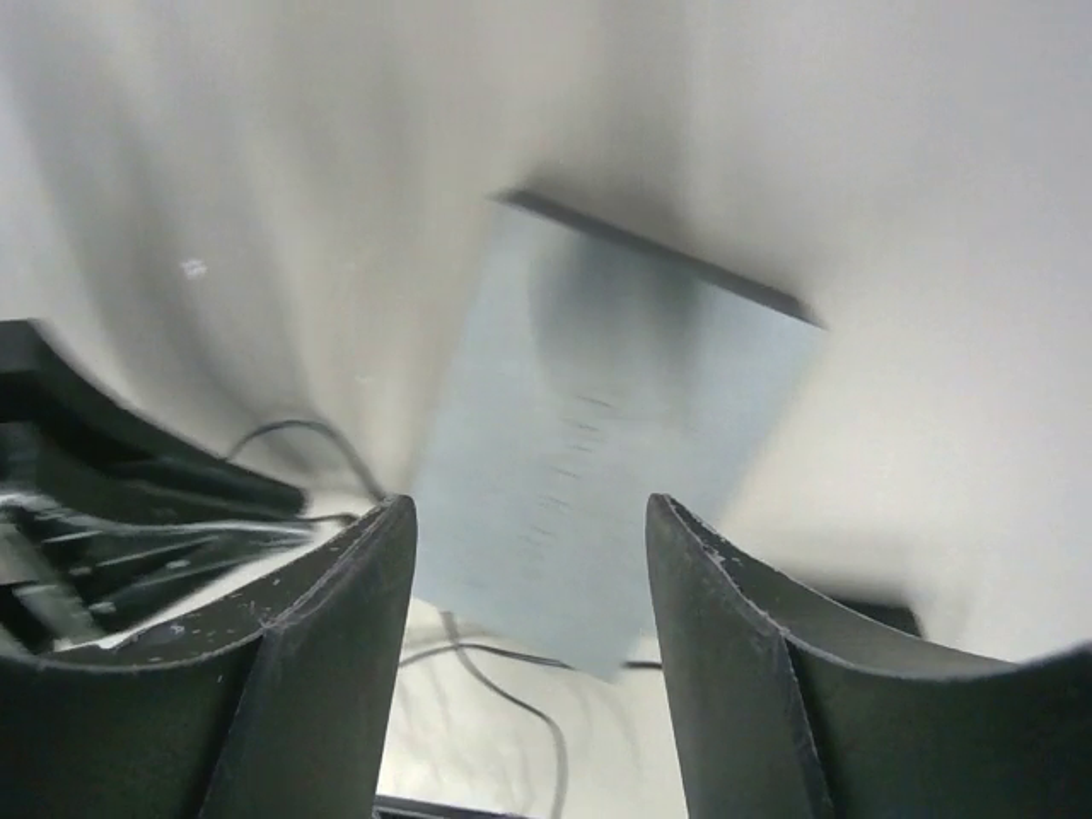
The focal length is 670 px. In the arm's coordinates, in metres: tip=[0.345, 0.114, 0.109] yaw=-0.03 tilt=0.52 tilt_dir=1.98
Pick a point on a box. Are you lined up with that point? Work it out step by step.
Box: pixel (615, 444)
Spot straight below the gripper: (584, 395)
Error right in the picture ≈ 0.011 m
Error up in the picture ≈ -0.017 m
Picture right, in the arm's axes = (cos(yaw), sin(yaw)) = (cos(-0.03), sin(-0.03)) = (1.000, -0.030)
Picture up, in the arm's axes = (-sin(yaw), cos(yaw)) = (0.030, 1.000)
Move = error right * picture right + error up * picture up = 0.011 * (1.000, -0.030) + (-0.017) * (0.030, 1.000) = (0.010, -0.017) m
Target = tip + move = (0.345, 0.114) + (0.010, -0.017) = (0.355, 0.097) m
Distance to move = sqrt(0.010^2 + (-0.017)^2) = 0.01972 m
Lined up (within 0.02 m)? 0.01972 < 0.02, so yes
